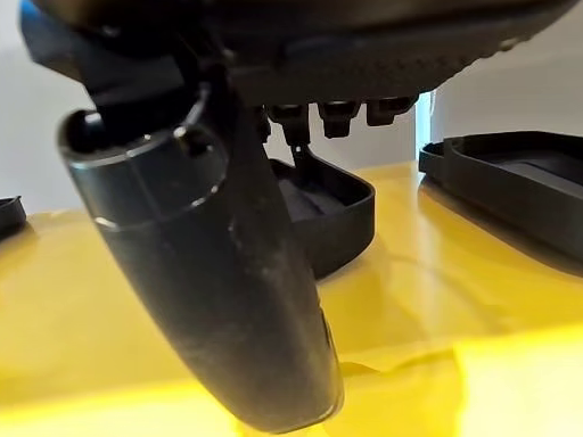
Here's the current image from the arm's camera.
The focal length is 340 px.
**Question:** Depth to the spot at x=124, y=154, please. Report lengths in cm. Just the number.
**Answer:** 4.9

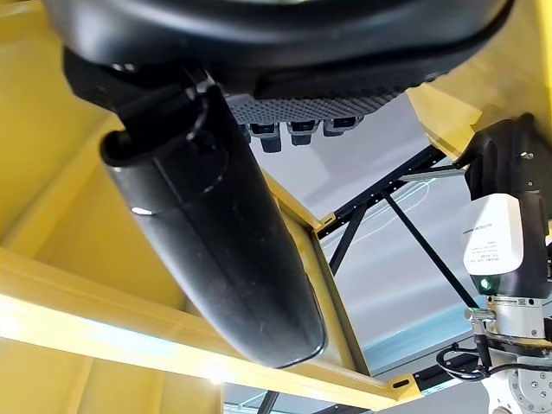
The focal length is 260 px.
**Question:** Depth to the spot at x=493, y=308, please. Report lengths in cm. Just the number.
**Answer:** 28.6

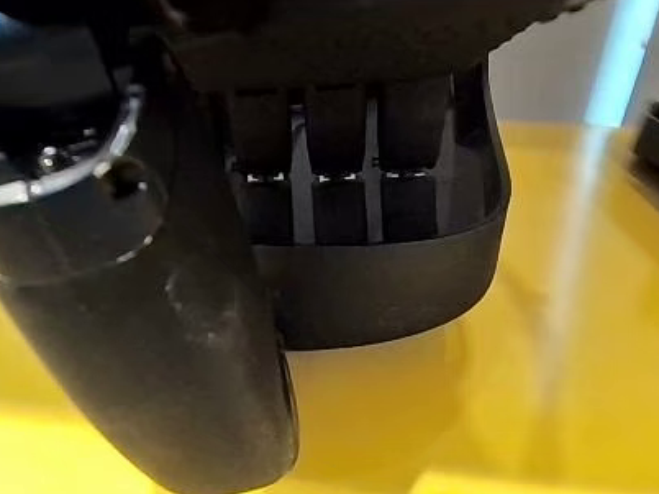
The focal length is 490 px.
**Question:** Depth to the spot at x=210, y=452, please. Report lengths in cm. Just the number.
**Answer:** 7.1

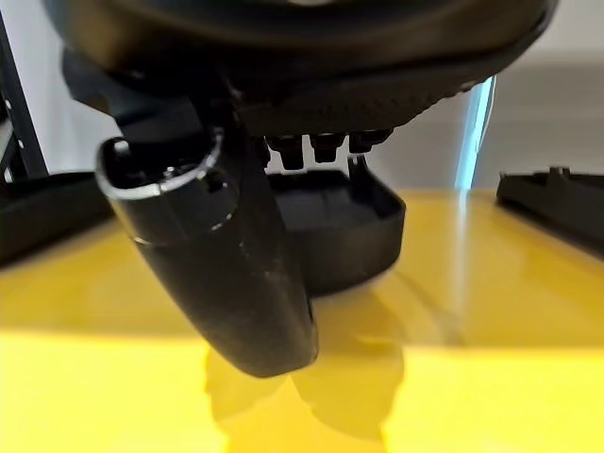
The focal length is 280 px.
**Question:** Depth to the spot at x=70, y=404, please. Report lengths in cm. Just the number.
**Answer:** 11.6

